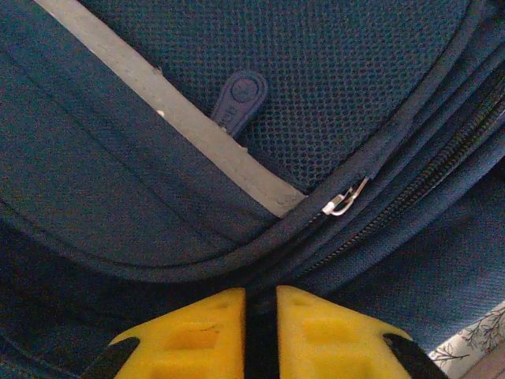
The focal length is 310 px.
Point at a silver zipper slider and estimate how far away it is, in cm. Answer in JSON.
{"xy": [351, 195], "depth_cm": 8.8}
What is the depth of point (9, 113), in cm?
9.6
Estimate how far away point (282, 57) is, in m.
0.095
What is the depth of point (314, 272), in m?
0.095
